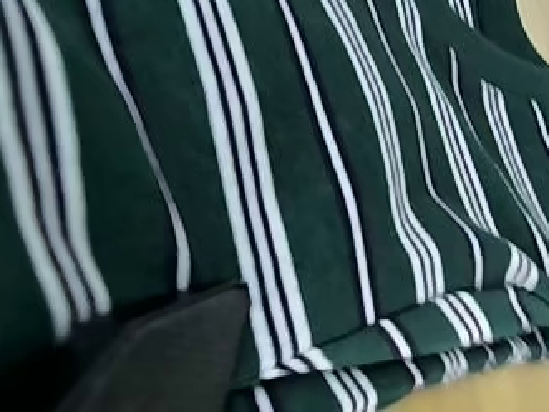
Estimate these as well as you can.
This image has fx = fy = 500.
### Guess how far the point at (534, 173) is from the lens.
208 millimeters from the camera.

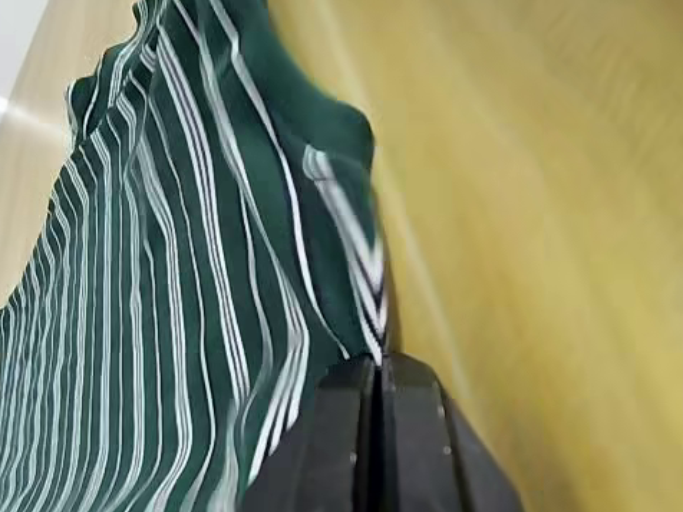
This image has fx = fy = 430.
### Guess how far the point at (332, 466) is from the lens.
60 millimeters from the camera.

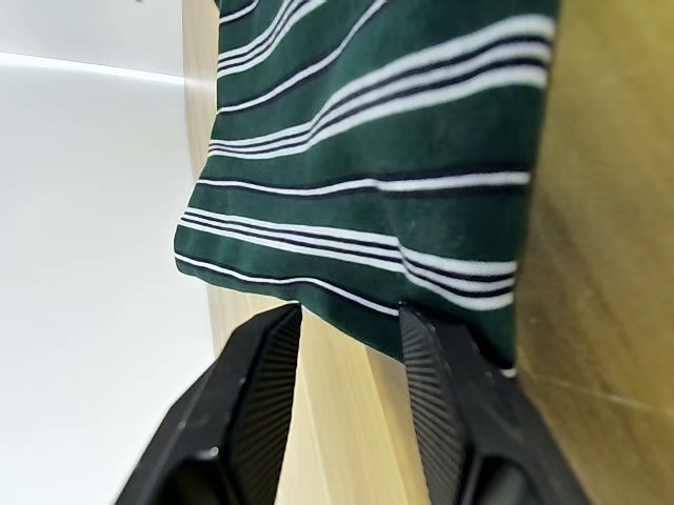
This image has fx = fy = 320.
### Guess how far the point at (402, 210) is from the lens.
92 millimeters from the camera.

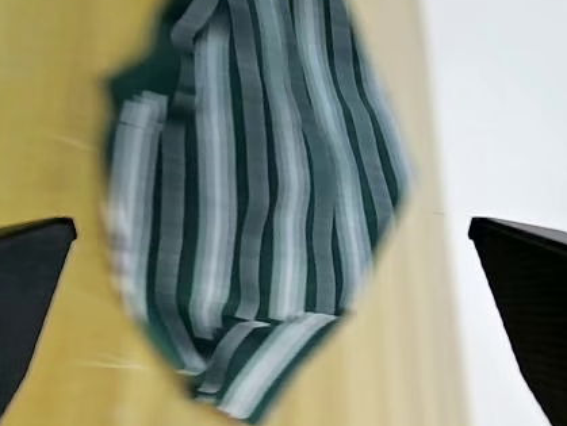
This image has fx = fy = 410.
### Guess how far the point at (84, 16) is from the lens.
190 millimeters from the camera.

